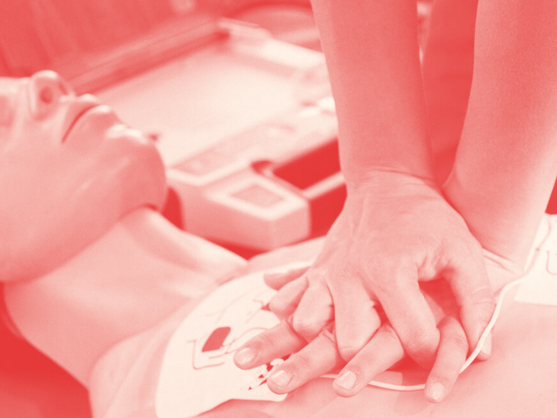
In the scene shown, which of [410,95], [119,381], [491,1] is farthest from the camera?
[119,381]

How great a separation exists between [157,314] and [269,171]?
0.47 meters

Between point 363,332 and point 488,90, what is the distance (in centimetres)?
22

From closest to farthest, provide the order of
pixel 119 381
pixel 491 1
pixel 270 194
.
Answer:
1. pixel 491 1
2. pixel 119 381
3. pixel 270 194

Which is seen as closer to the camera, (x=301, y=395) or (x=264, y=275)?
(x=301, y=395)

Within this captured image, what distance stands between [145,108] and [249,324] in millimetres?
949

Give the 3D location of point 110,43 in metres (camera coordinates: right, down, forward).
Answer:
(-0.42, -0.41, 1.75)

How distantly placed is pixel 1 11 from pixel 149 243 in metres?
0.98

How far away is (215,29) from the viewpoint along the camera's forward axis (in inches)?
69.2

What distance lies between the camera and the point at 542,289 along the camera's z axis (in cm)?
62

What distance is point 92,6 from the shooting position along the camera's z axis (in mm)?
1746

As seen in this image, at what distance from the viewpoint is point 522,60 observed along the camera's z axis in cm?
54

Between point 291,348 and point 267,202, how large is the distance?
0.59 meters

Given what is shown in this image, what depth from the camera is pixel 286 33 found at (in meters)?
2.14

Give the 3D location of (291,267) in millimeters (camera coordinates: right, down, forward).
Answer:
(14, 67, 810)

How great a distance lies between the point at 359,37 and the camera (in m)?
0.65

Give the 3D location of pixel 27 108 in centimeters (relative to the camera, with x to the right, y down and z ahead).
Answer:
(-30, -12, 86)

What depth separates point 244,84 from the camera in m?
1.58

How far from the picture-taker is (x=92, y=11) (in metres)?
1.74

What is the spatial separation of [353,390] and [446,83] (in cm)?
47

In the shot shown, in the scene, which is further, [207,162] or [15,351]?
[207,162]

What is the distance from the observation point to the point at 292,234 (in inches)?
46.1
